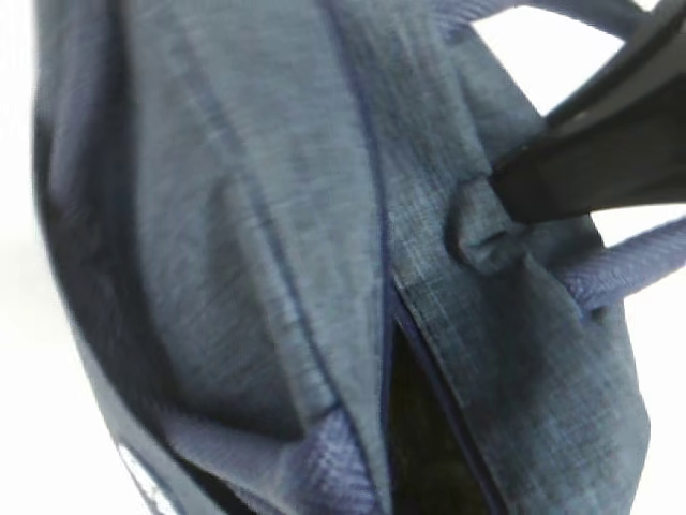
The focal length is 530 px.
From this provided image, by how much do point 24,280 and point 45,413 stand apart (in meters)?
0.070

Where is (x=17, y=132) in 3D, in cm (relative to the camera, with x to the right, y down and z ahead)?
(-18.0, -5.9, 29.4)

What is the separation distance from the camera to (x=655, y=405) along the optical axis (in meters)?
0.387

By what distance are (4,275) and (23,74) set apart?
11.4cm

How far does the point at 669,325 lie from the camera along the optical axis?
1.328 feet

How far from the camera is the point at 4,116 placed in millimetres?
295

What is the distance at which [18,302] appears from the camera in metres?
0.279

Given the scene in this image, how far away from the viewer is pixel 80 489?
0.887 feet

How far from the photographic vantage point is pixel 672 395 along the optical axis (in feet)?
1.288

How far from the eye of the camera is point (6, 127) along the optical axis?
29.4 centimetres

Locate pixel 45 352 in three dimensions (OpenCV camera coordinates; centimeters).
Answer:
(-15.6, 5.9, 27.9)

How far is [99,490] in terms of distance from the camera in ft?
0.895

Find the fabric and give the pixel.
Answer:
(268, 248)
